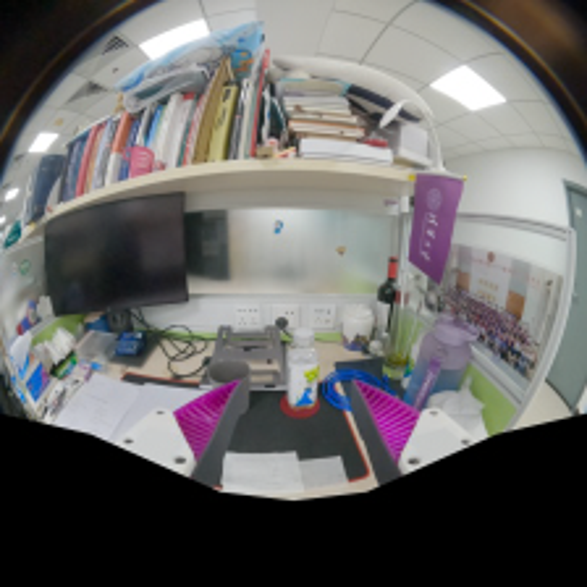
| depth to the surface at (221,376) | 0.443 m |
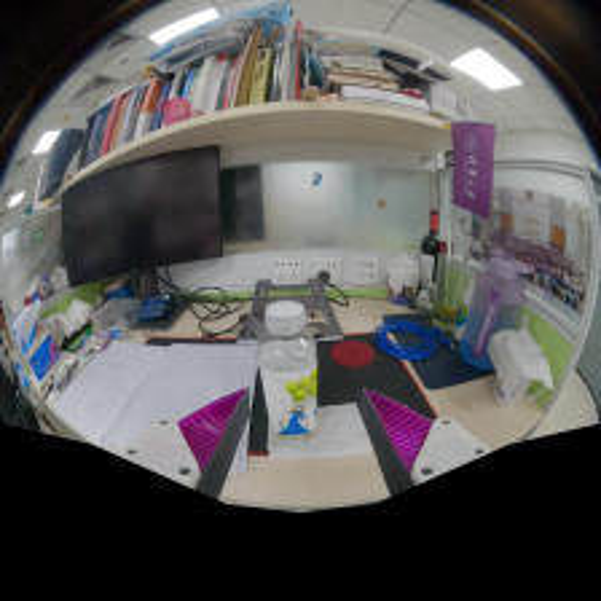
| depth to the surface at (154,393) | 0.325 m |
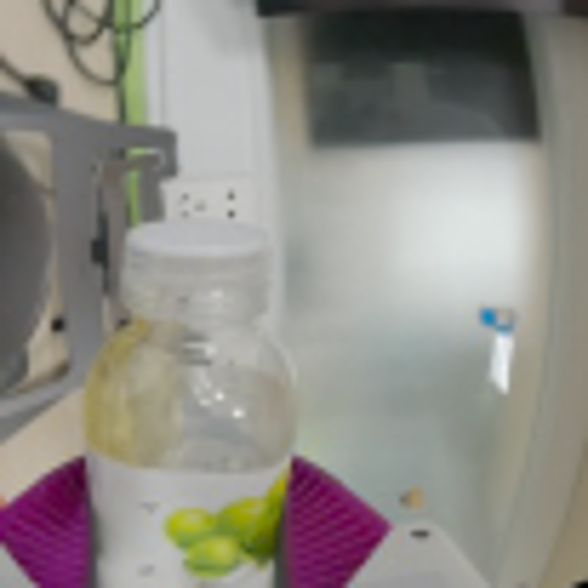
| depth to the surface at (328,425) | 0.495 m |
